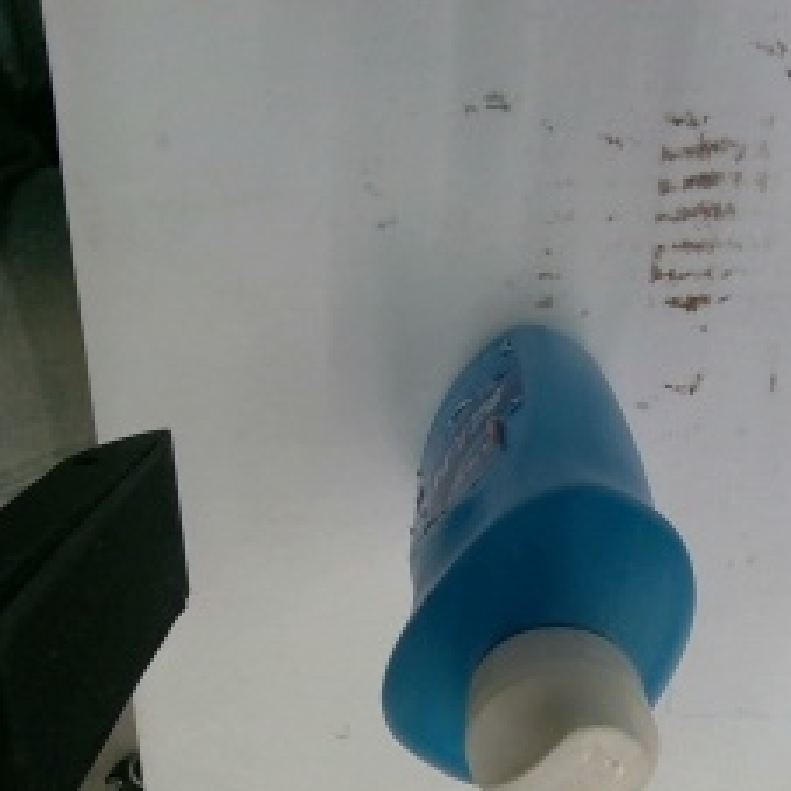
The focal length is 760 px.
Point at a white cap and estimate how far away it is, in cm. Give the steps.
Location: (565, 736)
Edges: (470, 728), (656, 728)
Size in the image = 656 − 470 = 186 px
Physical size ≈ 3.0 cm
Depth = focal length × physical size ÷ size in the image = 760 × 3.0 ÷ 186 = 12.3 cm
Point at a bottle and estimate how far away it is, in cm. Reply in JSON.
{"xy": [537, 649], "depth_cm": 13.2}
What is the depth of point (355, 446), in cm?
31.6
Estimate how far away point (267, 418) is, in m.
0.314
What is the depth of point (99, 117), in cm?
28.0
